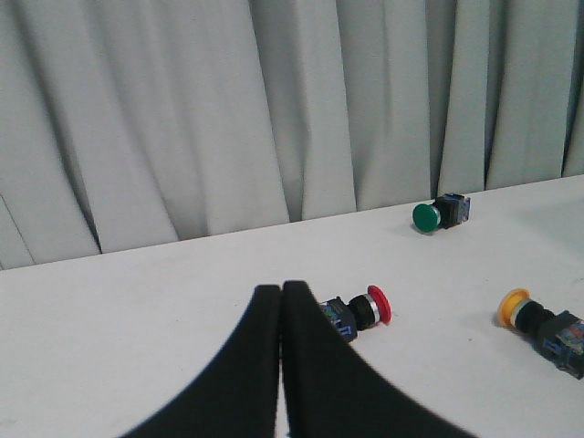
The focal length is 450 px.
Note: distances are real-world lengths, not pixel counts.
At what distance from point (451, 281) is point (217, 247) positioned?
0.305 meters

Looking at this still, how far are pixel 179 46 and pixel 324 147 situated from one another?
0.221 meters

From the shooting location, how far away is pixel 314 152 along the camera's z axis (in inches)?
23.89

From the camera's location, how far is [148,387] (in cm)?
38.9

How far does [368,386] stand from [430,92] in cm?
61.1

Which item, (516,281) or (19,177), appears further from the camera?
(19,177)

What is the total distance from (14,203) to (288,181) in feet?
1.186

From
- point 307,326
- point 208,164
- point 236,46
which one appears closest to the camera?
point 307,326

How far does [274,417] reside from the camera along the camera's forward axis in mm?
75

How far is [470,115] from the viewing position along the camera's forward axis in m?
0.631

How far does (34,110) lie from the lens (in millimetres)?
545

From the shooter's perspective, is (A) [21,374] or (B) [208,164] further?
(B) [208,164]

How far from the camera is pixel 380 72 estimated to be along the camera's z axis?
0.590 meters

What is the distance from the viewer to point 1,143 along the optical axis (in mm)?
553

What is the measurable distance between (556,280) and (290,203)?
0.341 m

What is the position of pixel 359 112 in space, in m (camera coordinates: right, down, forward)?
(0.091, -0.118, 0.610)

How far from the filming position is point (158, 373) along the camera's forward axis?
0.404 m

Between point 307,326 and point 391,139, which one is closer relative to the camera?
point 307,326

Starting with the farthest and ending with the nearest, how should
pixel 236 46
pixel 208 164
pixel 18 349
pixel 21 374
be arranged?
1. pixel 208 164
2. pixel 236 46
3. pixel 18 349
4. pixel 21 374

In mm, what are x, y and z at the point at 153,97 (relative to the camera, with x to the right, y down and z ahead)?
(-173, -127, 561)

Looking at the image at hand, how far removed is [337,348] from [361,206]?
0.595 metres

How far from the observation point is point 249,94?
1.856 feet

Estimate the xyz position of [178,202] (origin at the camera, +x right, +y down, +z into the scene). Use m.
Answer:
(-0.159, 0.004, 0.625)
